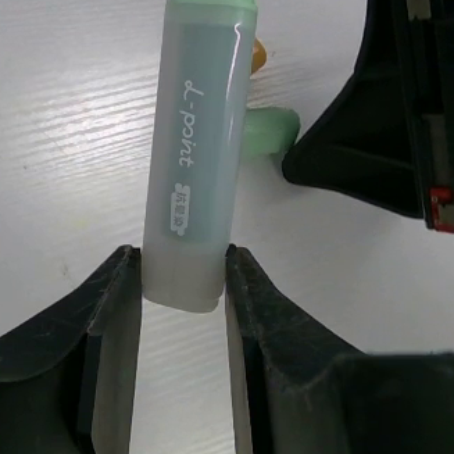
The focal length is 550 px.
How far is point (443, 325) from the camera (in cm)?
28.4
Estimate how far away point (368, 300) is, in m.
0.274
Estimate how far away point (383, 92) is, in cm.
21.1
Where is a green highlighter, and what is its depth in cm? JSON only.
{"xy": [211, 9], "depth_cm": 12.5}
